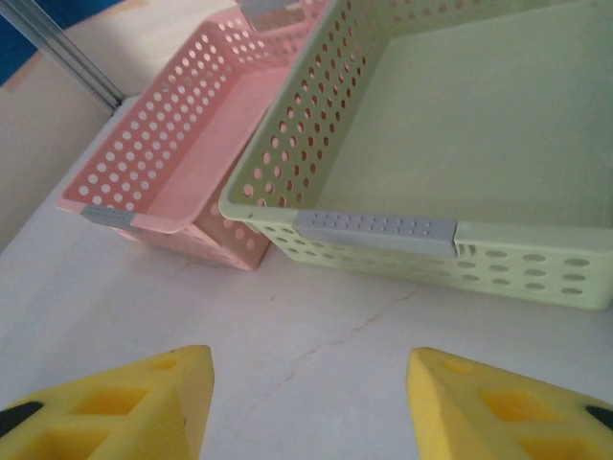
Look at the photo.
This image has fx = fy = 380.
Operator: Where along the depth axis is pixel (x=73, y=295), counting from the camera?
1: 25.9 cm 2: 16.5 cm 3: 10.5 cm 4: 40.6 cm
Robot: 4
Operator: So how far away from us is pixel (x=522, y=57) in this picture?
1: 48.0 cm 2: 129.4 cm 3: 29.2 cm 4: 78.8 cm
Robot: 3
Operator: Tell me the distance between the camera and pixel (x=315, y=310).
1: 25.6 cm 2: 42.7 cm
Robot: 1
Operator: Quick one: depth of pixel (x=40, y=172)?
1: 68.0 cm 2: 15.4 cm 3: 32.4 cm
Robot: 1
Operator: Which lies at a shorter distance from the camera: pixel (x=80, y=218) or pixel (x=592, y=176)?
1: pixel (x=592, y=176) 2: pixel (x=80, y=218)
Robot: 1
Operator: Looking at this photo, what's the depth of pixel (x=102, y=57)?
1: 122.6 cm 2: 37.6 cm 3: 67.9 cm
Robot: 3
Operator: I'd like to know the distance between pixel (x=102, y=57) and pixel (x=522, y=57).
1: 68.6 cm 2: 133.3 cm
Robot: 1
